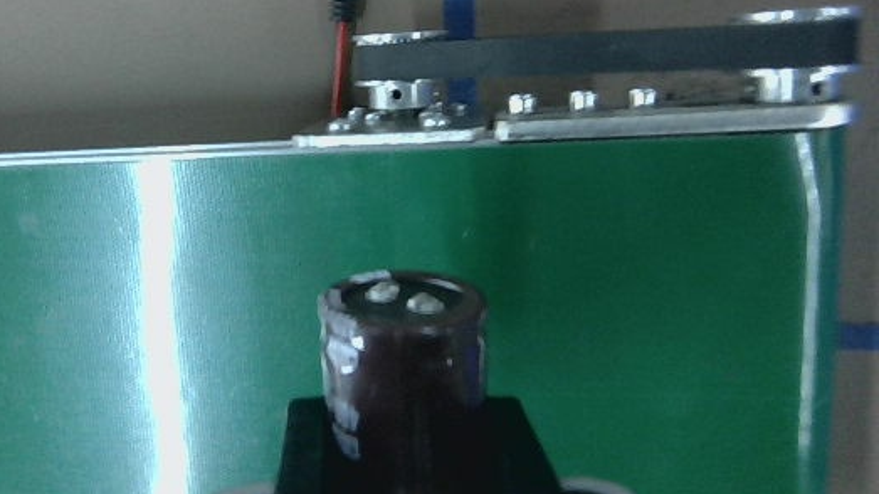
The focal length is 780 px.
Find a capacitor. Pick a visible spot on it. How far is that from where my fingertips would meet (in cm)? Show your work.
Where the fingertips would meet: at (403, 445), depth: about 16.0 cm
Capacitor: at (402, 333), depth: about 13.2 cm
Forward = object depth - fingertip depth = 13.2 - 16.0 = -2.8 cm
Right of the fingertips: about -0.2 cm
Down from the fingertips: about -2.9 cm
Distance = sqrt(forward^2 + right^2 + down^2) = sqrt((-2.8)^2 + (-0.2)^2 + (-2.9)^2) = 4.0 cm
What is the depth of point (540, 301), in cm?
19.4
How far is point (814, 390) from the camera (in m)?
0.187
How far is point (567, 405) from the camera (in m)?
0.197
